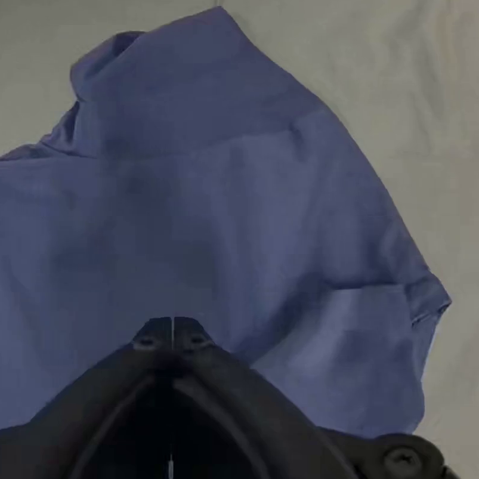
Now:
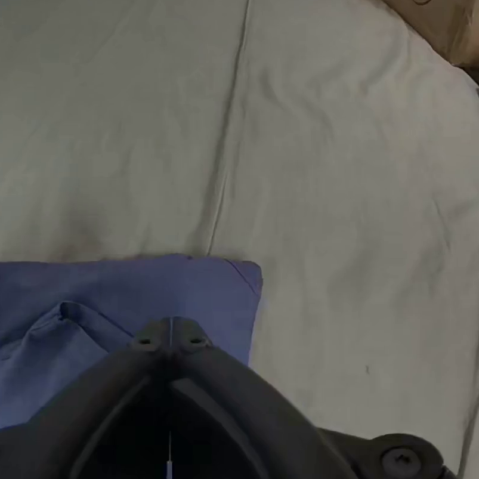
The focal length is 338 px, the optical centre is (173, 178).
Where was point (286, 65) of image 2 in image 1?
[279, 24]
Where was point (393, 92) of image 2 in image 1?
[434, 50]
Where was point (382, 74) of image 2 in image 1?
[415, 23]
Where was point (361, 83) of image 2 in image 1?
[388, 40]
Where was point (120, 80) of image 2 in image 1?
[63, 83]
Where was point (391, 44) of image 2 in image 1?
out of view
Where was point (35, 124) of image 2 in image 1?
out of view
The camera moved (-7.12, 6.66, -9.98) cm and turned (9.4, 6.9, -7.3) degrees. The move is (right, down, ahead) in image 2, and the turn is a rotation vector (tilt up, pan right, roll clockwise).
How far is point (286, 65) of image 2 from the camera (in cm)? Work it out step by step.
Match in image 1: (279, 24)
Lens distortion: too large to triangulate
Depth by eye ≈ 41.8 cm
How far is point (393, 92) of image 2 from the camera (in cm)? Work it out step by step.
Match in image 1: (434, 50)
Lens distortion: too large to triangulate
Depth by eye ≈ 37.4 cm
